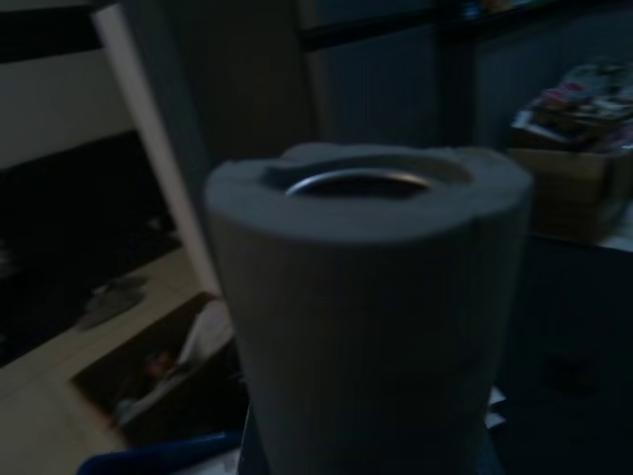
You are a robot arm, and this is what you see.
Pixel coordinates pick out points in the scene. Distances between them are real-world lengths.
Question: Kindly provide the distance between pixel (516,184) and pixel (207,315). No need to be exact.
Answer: 1059 mm.

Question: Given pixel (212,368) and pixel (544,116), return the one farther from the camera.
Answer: Pixel (544,116).

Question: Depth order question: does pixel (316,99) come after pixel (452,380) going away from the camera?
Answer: Yes.

